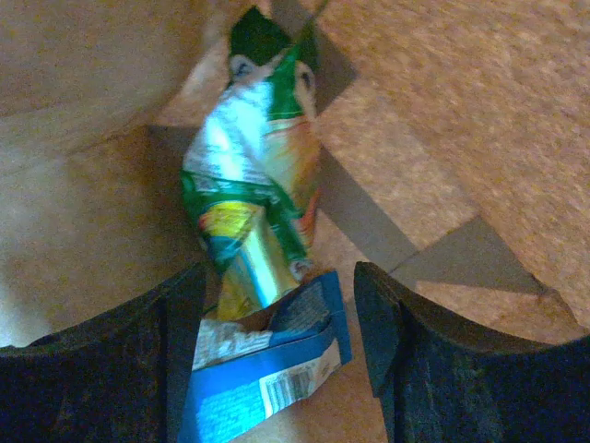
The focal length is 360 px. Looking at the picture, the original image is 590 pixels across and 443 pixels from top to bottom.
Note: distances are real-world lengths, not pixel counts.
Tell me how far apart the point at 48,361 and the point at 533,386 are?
65 mm

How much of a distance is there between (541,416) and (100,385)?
68mm

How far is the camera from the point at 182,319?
112 millimetres

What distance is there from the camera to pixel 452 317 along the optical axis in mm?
88

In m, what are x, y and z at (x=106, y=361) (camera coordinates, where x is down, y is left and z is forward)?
(0.025, 0.035, 0.066)

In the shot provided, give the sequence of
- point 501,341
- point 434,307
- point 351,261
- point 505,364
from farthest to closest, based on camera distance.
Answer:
point 351,261, point 434,307, point 501,341, point 505,364

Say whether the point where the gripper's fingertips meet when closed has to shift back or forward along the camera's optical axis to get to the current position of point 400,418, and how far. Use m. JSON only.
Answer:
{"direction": "back", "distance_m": 0.063}

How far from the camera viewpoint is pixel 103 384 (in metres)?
0.065

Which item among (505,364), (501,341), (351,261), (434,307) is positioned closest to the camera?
(505,364)

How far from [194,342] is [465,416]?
0.092 metres

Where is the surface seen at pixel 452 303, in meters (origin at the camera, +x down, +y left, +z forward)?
(0.050, -0.098, 0.228)

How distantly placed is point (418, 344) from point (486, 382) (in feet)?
0.077

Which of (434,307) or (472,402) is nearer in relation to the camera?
(472,402)

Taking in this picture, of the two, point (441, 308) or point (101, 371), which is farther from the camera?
point (441, 308)

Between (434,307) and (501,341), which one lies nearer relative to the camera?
(501,341)

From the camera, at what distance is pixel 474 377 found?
0.052m

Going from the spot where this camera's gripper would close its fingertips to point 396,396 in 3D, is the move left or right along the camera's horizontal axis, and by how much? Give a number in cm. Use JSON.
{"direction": "right", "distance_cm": 3.1}

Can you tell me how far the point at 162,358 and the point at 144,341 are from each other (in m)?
0.014

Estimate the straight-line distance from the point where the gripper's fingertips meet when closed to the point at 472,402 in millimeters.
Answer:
99

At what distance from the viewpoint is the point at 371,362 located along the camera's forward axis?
0.117 meters

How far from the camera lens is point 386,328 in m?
0.097

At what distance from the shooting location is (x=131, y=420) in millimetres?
76

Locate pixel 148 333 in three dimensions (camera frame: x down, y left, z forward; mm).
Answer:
(26, 35, 86)

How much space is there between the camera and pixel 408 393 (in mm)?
80

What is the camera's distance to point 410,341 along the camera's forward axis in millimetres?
79

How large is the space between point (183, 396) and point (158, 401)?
0.024 m

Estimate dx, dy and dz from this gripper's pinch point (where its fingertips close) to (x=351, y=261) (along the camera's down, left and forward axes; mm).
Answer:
(6, -42, 83)
